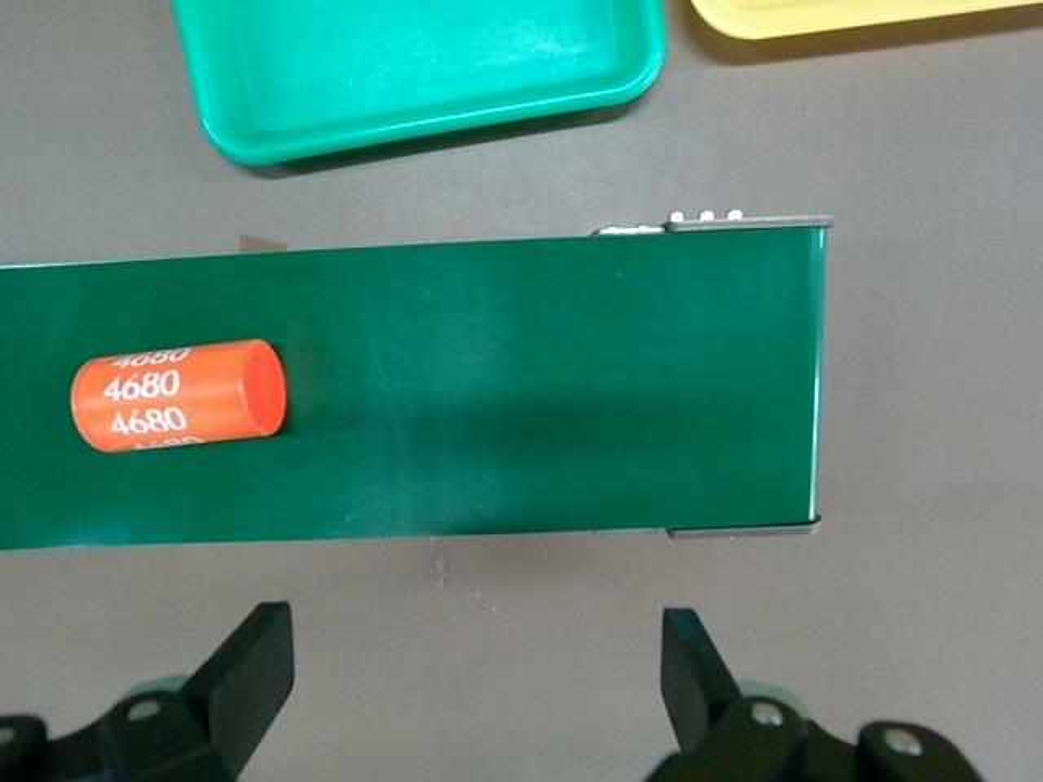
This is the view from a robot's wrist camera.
Input: How wide does the hand have to open to take the orange cylinder near (180, 395)? Give it in cm.
Output: About 4.3 centimetres across.
